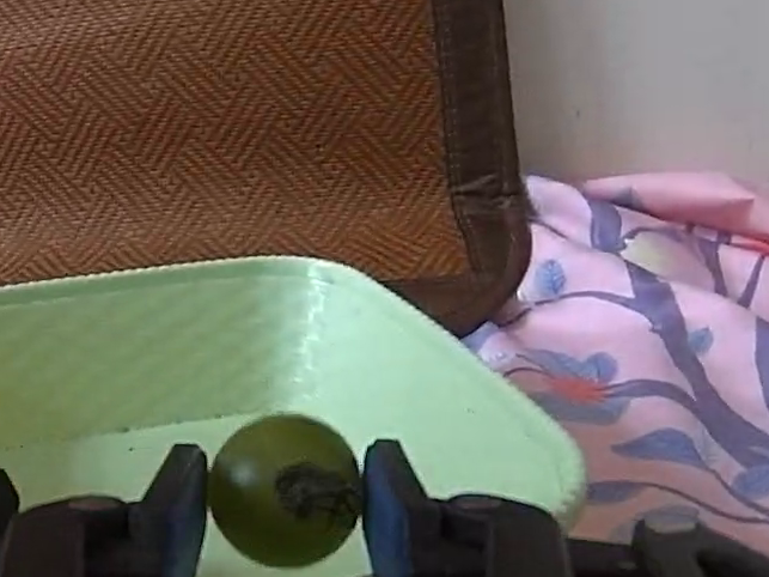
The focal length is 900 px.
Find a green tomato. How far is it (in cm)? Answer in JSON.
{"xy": [284, 483], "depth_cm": 13.5}
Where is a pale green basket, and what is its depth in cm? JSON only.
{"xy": [71, 386], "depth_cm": 28.3}
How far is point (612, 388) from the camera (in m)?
0.311
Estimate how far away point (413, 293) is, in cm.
38.8
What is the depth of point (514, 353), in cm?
35.7
